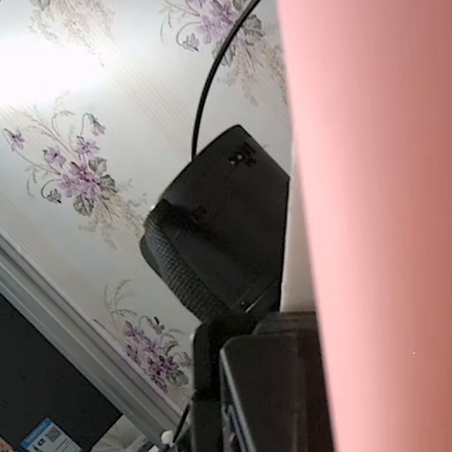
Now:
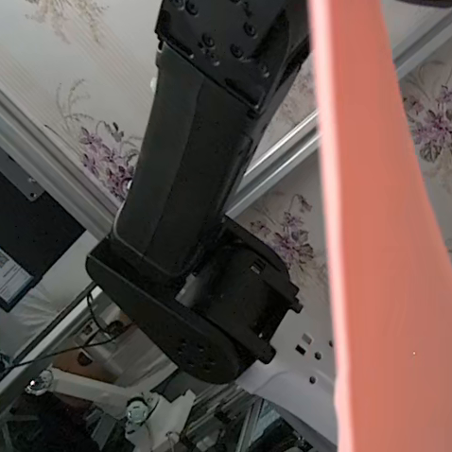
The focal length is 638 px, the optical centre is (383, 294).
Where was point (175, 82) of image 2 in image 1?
moved
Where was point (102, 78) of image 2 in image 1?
[145, 278]
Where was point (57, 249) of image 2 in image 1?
[102, 424]
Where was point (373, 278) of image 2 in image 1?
moved
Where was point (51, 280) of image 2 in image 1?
out of view
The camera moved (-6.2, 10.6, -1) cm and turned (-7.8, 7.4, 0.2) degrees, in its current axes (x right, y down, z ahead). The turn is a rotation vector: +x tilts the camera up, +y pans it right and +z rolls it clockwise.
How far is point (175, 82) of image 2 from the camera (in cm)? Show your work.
In image 1: it moved, so can't triangulate
Depth by eye ≈ 32.1 cm
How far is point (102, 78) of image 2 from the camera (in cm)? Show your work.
In image 1: (145, 278)
Lens distortion: small, but non-square pixels can throw off triangulation
Depth by eye ≈ 69.7 cm
